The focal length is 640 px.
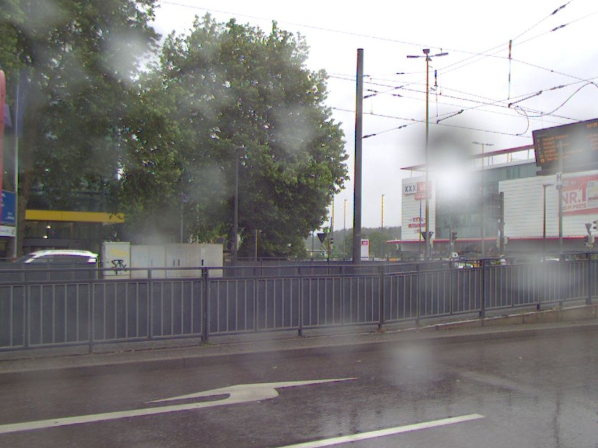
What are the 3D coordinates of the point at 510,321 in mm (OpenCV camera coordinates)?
(3521, 1570, 10646)

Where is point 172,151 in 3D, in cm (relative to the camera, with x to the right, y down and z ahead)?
(-734, -405, 3759)

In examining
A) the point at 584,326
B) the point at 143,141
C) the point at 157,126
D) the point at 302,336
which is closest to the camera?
the point at 302,336

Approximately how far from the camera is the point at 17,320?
23.3ft

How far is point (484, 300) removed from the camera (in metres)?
10.8

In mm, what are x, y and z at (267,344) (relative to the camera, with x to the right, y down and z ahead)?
(-401, 1483, 8199)

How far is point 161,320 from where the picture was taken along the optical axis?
7.89 metres

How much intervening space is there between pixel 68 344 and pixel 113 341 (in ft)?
1.66

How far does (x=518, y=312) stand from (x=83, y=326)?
7.21m

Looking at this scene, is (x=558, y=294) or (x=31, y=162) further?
(x=31, y=162)

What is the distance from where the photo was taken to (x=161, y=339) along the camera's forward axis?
7.99m

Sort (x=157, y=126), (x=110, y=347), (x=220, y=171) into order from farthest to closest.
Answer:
(x=220, y=171) > (x=157, y=126) > (x=110, y=347)

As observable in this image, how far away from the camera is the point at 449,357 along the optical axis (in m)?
10.4

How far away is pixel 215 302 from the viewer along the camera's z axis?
8.35m

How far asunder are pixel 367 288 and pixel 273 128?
3309 cm

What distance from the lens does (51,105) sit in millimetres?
38175

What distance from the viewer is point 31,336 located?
7.20 meters

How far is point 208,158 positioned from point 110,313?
109ft

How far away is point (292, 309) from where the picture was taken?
8.92 metres

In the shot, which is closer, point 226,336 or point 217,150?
point 226,336

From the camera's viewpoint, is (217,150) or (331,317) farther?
(217,150)

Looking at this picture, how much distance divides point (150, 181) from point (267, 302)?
28362 mm

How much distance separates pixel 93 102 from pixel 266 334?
27350 mm
